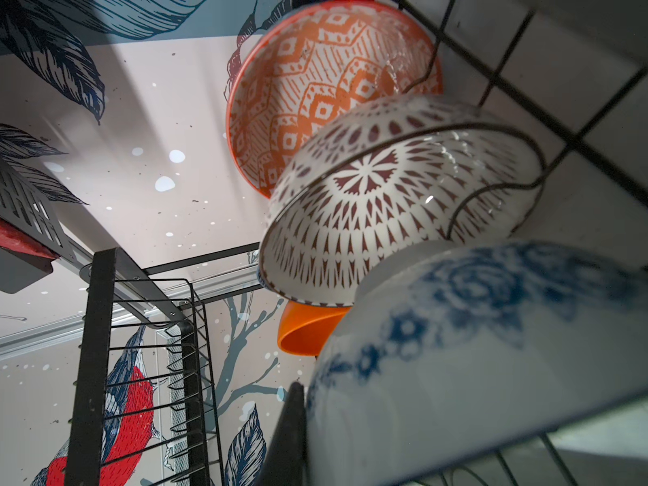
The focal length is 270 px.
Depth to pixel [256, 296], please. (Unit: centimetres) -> It's about 75.3 cm away.
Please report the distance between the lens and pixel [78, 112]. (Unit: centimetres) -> It's roughly 31.7 cm from the lens.
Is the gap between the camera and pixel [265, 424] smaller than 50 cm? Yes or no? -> No.
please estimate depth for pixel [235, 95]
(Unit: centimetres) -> 12.5 cm, roughly.
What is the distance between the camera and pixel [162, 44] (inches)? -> I'd estimate 11.5 in.
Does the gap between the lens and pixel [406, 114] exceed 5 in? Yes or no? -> No.
